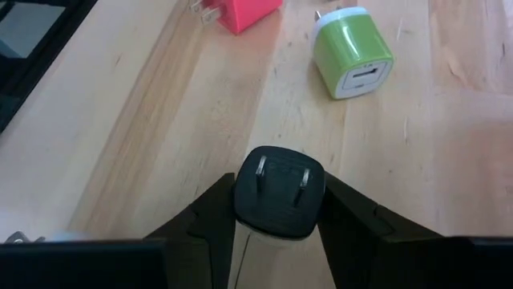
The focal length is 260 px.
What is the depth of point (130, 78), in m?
0.16
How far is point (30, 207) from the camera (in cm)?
12.9
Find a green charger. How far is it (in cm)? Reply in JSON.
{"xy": [353, 59], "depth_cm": 12.0}
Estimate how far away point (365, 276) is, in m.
0.06
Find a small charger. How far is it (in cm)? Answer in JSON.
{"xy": [237, 13], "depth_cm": 15.2}
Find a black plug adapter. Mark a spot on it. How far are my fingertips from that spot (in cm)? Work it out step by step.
Where the fingertips would meet: at (280, 186), depth ≈ 10.9 cm
Black plug adapter: at (278, 191), depth ≈ 8.6 cm
Forward = object depth − fingertip depth = 8.6 − 10.9 = -2.3 cm
Right of the fingertips ≈ -0.3 cm
Down from the fingertips ≈ -0.2 cm
Distance = √(forward² + right² + down²) = √((-2.3)² + (-0.3)² + (-0.2)²) = 2.3 cm
